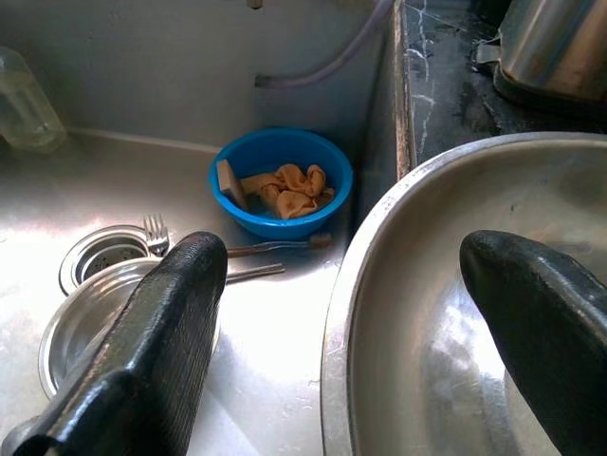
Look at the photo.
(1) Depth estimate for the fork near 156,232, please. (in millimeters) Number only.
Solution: 459
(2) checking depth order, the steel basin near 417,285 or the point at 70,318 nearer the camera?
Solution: steel basin near 417,285
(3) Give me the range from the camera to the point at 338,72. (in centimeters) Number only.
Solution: 42.1
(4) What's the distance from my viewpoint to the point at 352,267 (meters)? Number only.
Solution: 0.105
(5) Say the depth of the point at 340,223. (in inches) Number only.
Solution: 18.1
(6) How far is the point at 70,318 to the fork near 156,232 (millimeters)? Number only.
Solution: 148
